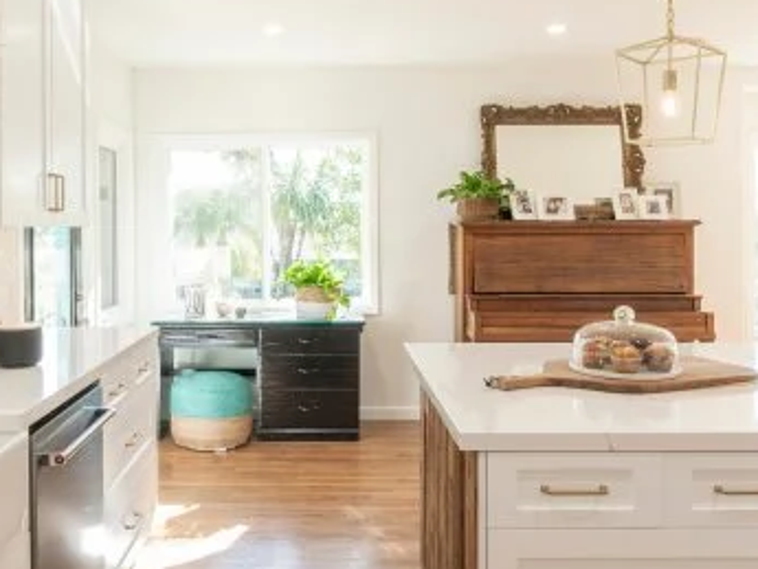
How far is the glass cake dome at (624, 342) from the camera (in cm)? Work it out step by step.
Opposite edges: (571, 344), (679, 347)
Actual size ≈ 27.9 cm
Apparent size = √((679 - 571)² + (347 - 344)²) = 108 px
Focal length ≈ 810 px
Depth = focal length × actual size / apparent size = 810 × 27.9 / 108 = 209.2 cm
